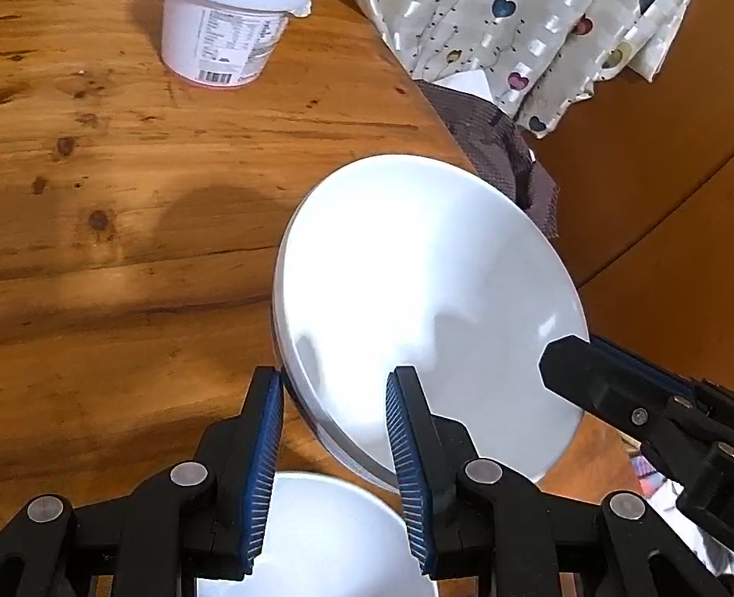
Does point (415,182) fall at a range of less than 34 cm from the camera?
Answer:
Yep
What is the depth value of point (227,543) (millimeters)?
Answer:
It's roughly 70 mm from the lens.
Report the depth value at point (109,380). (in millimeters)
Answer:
Around 205 mm.
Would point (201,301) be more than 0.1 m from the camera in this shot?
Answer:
Yep
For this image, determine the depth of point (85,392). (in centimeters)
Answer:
Estimated at 19.7 cm.
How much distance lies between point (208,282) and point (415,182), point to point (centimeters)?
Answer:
roughly 14.4 cm
